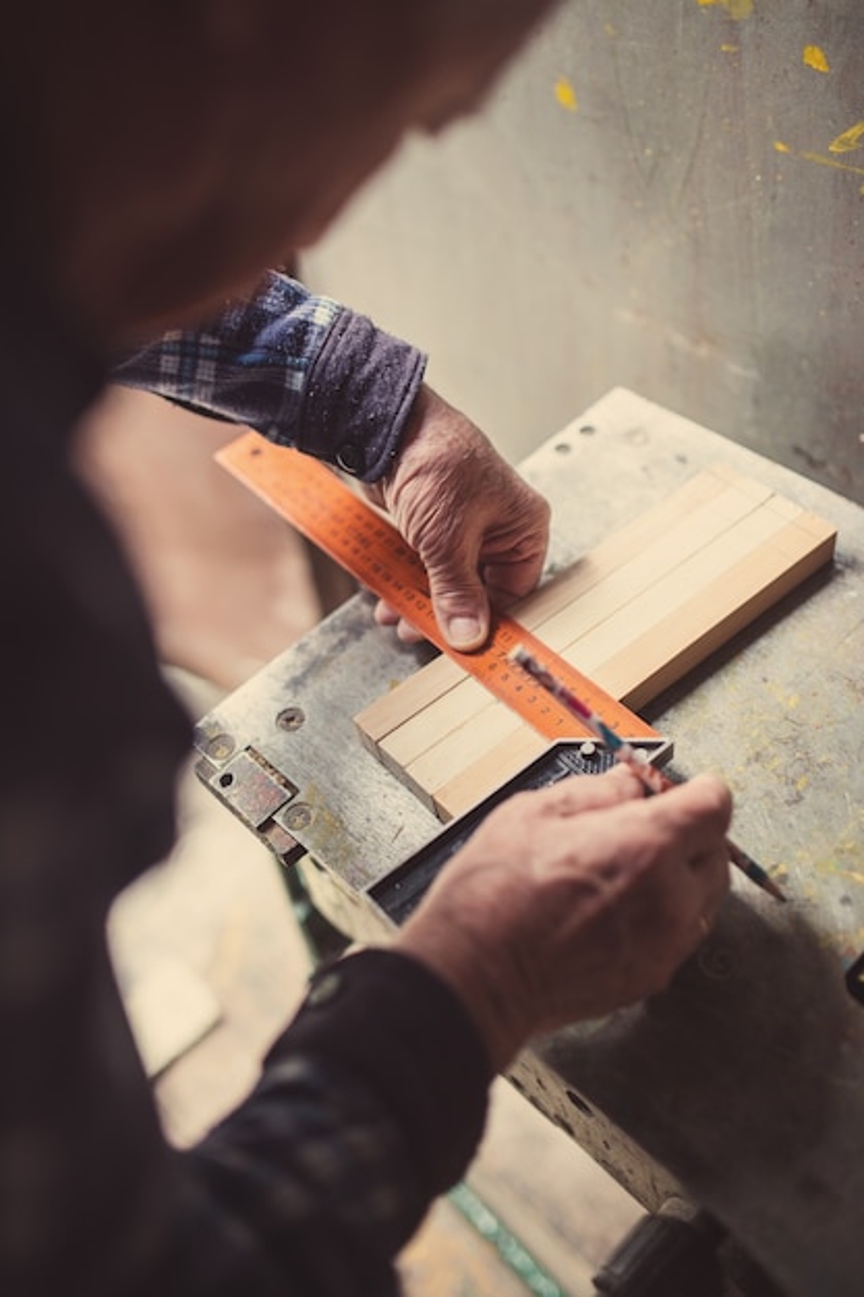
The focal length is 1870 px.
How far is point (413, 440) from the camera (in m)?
0.974
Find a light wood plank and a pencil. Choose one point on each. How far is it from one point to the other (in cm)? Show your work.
Light wood plank: pixel (610, 628), depth: about 94.6 cm
Pencil: pixel (632, 759), depth: about 82.5 cm
Difference in the image plane: about 5.9 cm
Depth difference = 94.6 - 82.5 = 12.1 cm
Distance = sqrt(difference in the image plane^2 + depth difference^2) = sqrt(5.9^2 + 12.1^2) = 13.5 cm
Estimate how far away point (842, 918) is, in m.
0.839
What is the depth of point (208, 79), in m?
0.613
